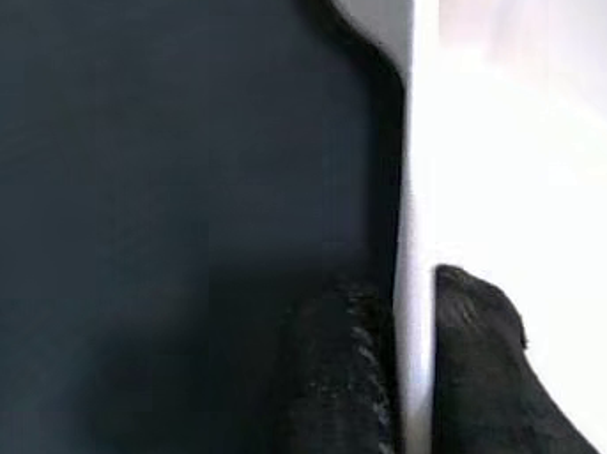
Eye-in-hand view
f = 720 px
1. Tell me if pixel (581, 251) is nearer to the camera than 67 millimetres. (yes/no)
no
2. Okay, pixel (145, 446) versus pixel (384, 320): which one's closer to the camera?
pixel (384, 320)
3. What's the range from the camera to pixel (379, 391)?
65 millimetres
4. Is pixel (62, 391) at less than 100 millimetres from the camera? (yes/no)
no
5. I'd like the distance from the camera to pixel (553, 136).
160 millimetres
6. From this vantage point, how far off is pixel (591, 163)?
159 millimetres
